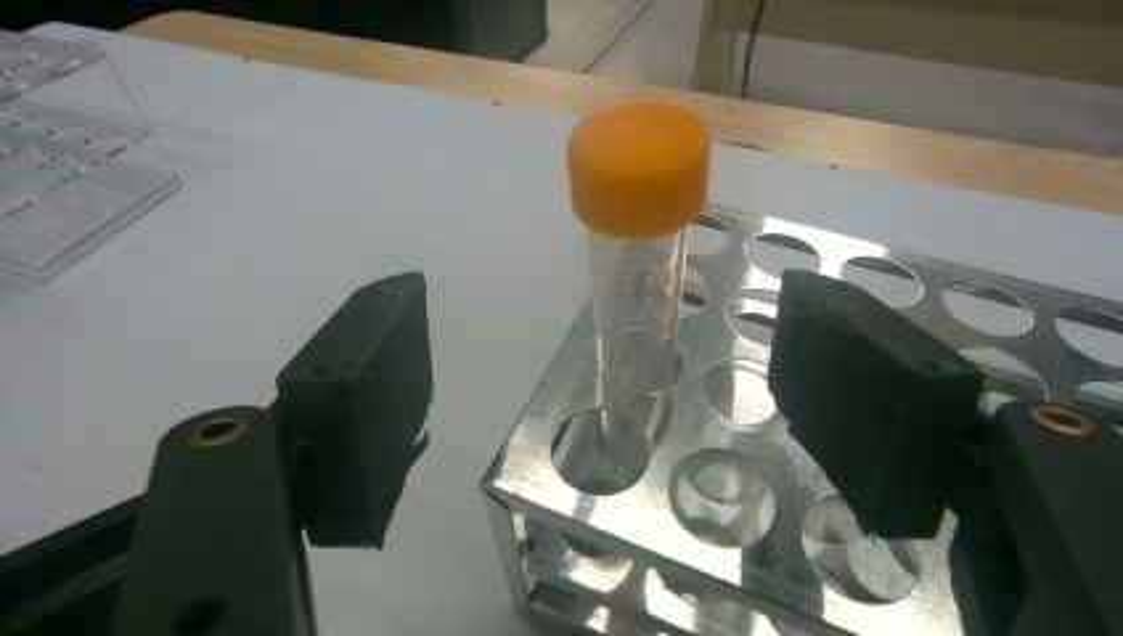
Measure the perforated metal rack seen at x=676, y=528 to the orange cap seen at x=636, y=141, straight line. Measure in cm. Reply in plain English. The perforated metal rack seen at x=676, y=528 and the orange cap seen at x=636, y=141 are 6.5 centimeters apart.
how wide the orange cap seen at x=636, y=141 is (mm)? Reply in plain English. For the orange cap seen at x=636, y=141, the width is 19 millimeters.
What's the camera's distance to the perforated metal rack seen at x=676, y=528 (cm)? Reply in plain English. The perforated metal rack seen at x=676, y=528 appears at a camera distance of 9.9 centimeters.
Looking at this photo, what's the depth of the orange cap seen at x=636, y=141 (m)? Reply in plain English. Looking through the camera, the orange cap seen at x=636, y=141 is about 0.082 meters away.
